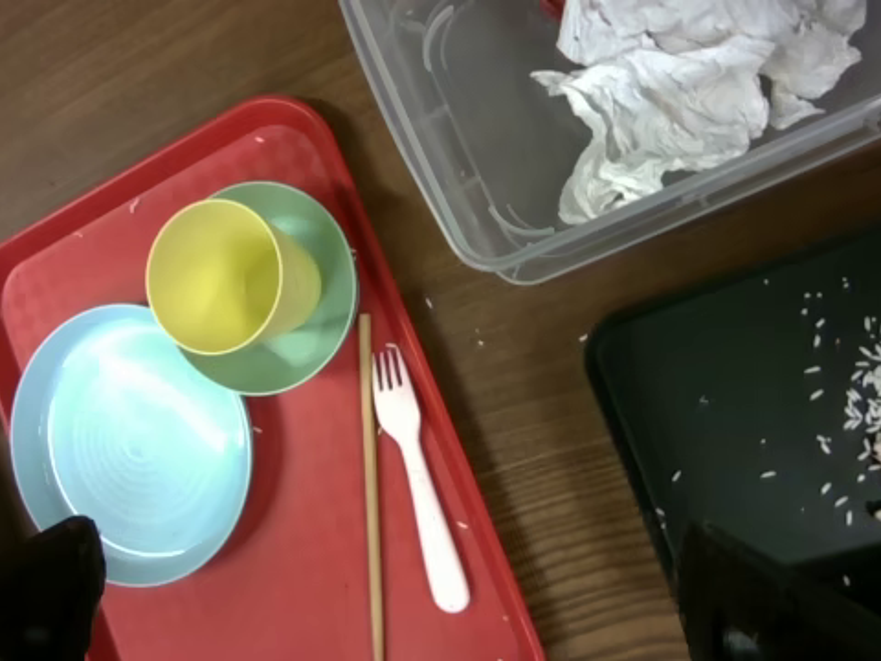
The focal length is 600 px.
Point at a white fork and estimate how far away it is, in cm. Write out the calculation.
Location: (399, 414)
Edge pixels: (380, 353), (457, 611)
Apparent span = sqrt((457 - 380)^2 + (611 - 353)^2) = 269 px
Real span ≈ 15.8 cm
Depth = focal length * real span / apparent span = 600 * 15.8 / 269 = 35.2 cm
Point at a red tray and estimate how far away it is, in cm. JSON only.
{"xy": [272, 604], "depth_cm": 38.3}
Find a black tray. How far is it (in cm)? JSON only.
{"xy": [696, 358], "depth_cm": 32.1}
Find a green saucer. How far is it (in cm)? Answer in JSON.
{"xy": [276, 364], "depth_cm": 34.1}
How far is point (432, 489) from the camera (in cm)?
35.1
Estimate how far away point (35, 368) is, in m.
0.41
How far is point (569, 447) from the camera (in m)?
0.34
